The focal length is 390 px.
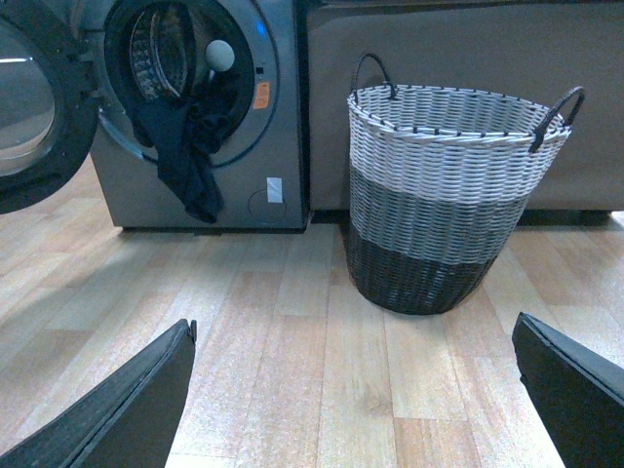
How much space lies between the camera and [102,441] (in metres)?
0.064

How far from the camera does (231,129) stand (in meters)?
0.984

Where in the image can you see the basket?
[444, 185]

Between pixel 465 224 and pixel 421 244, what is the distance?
0.090 meters

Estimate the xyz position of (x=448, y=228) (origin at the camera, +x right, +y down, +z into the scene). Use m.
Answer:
(0.261, -0.019, 0.742)

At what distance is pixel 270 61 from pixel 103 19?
1.274 ft

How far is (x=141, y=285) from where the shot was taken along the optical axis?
3.295 ft

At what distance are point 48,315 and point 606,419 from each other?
1094mm

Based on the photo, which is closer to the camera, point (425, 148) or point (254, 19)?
point (425, 148)

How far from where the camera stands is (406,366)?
0.762 metres

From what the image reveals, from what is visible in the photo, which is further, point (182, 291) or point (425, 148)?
point (182, 291)

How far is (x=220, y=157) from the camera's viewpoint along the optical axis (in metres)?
1.026

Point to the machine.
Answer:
[284, 117]

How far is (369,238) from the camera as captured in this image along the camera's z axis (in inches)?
33.12

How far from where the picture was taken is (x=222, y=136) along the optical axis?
3.265 feet

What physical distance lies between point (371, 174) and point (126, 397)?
73.3cm

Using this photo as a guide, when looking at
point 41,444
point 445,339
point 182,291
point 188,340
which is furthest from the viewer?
point 182,291

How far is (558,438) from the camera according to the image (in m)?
0.081

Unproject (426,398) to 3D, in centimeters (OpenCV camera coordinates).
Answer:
(20.5, 28.7, 69.3)
